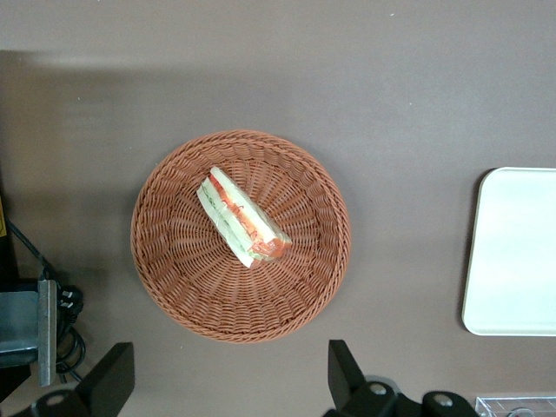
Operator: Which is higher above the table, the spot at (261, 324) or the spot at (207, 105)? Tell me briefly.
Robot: Of the spot at (261, 324) and the spot at (207, 105), the spot at (261, 324) is higher.
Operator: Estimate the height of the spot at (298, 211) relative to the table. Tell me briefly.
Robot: The spot at (298, 211) is 17 mm above the table.
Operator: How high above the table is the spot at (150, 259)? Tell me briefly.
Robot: The spot at (150, 259) is 43 mm above the table.
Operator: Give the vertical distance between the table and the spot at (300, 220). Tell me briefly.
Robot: Measured up from the table, the spot at (300, 220) is at 16 mm.
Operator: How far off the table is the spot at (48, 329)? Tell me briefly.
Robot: Measured up from the table, the spot at (48, 329) is at 82 mm.
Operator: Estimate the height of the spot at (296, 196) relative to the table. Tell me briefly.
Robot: Measured up from the table, the spot at (296, 196) is at 16 mm.
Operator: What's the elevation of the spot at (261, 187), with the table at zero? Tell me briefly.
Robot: The spot at (261, 187) is 18 mm above the table.
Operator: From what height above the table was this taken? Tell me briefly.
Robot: The camera is 490 mm above the table.
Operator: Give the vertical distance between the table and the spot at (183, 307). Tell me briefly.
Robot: Measured up from the table, the spot at (183, 307) is at 42 mm.
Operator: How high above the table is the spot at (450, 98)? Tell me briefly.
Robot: Relative to the table, the height of the spot at (450, 98) is 0 mm.
